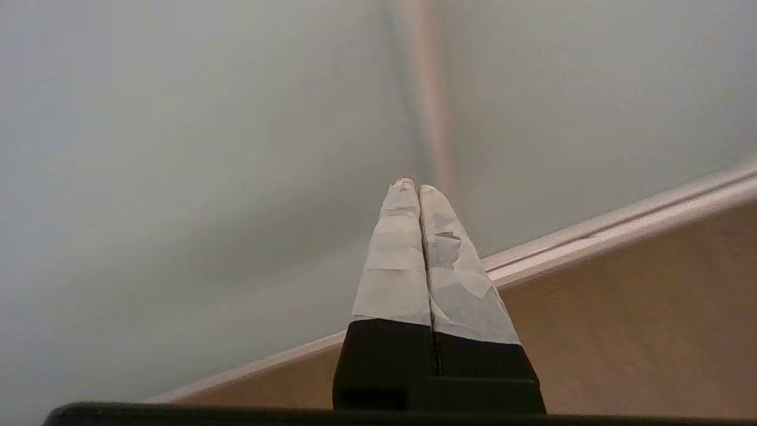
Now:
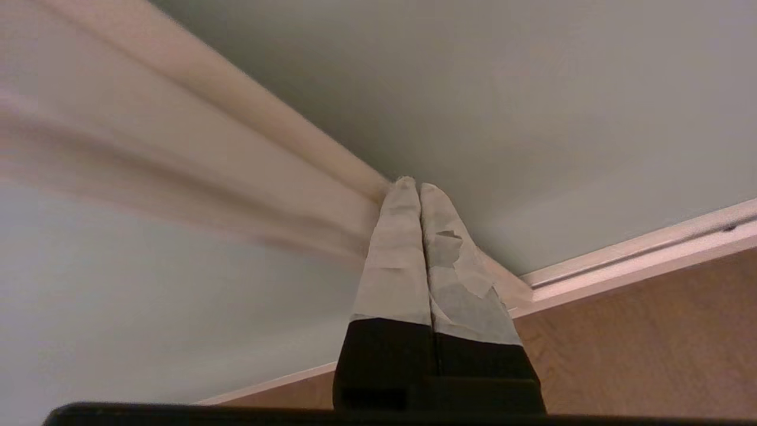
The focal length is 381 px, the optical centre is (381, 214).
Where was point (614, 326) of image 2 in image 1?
[511, 319]
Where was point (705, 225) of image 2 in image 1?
[568, 241]
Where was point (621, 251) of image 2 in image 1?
[515, 259]
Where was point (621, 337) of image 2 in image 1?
[516, 327]
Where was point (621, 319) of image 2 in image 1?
[516, 314]
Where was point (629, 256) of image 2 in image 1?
[520, 263]
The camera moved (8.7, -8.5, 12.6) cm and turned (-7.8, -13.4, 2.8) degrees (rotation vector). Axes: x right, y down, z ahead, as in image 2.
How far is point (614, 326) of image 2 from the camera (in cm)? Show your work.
In image 1: (511, 319)
Lens distortion: small
With the camera's turn undone = (511, 319) rotated by (7.8, 13.4, -2.8) degrees = (620, 264)
Shift in y = 264 - 326 = -62 px
Pixels from centre = 264 - 214 = 50 px
Depth = (focal length * move down - pixels from centre * move ahead) / shift = (381 * (-8.5) - 50 * 12.6) / (-62) = (-3238.5 - 630) / (-62) = -3868.5 / (-62) = 62.4 cm
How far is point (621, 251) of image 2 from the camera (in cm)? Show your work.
In image 1: (515, 259)
Lens distortion: small
With the camera's turn undone = (515, 259) rotated by (7.8, 13.4, -2.8) degrees = (626, 199)
Shift in y = 199 - 251 = -52 px
Pixels from centre = 199 - 214 = -15 px
Depth = (focal length * move down - pixels from centre * move ahead) / shift = (381 * (-8.5) - (-15) * 12.6) / (-52) = (-3238.5 - (-189)) / (-52) = -3049.5 / (-52) = 58.6 cm
